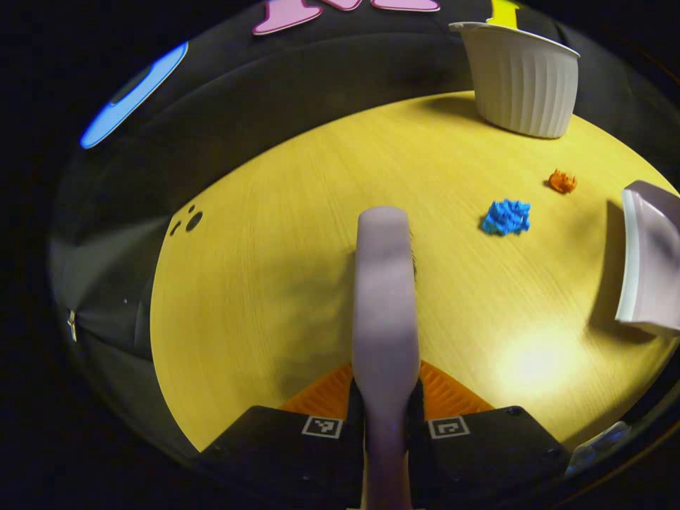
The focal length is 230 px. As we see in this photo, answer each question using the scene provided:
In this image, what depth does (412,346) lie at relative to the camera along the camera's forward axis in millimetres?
102

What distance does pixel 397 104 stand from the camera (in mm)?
377

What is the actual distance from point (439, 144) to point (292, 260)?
256 millimetres

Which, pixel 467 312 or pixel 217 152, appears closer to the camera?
pixel 467 312

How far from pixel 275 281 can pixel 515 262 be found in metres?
0.224

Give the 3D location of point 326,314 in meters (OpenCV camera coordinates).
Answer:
(-0.013, 0.057, 0.185)

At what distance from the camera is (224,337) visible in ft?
0.707

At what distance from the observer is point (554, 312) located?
112mm

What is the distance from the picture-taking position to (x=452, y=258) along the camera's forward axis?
0.559 feet

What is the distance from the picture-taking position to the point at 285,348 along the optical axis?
184 mm

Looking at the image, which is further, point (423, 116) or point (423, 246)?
point (423, 116)

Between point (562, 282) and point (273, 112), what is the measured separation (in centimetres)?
50.6

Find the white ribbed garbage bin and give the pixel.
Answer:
[523,79]

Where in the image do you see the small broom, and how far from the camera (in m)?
(385, 297), 0.118 m

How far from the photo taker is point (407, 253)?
0.429 ft

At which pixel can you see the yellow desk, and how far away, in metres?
[270,283], 0.224 metres

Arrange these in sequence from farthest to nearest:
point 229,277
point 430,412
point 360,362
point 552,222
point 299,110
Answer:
point 299,110
point 229,277
point 552,222
point 360,362
point 430,412

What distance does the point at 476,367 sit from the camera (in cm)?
12.1

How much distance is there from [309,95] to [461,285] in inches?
17.27

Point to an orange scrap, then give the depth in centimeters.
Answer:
(562, 181), 14.9 centimeters

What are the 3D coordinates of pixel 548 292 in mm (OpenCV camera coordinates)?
(164, 34, 121)
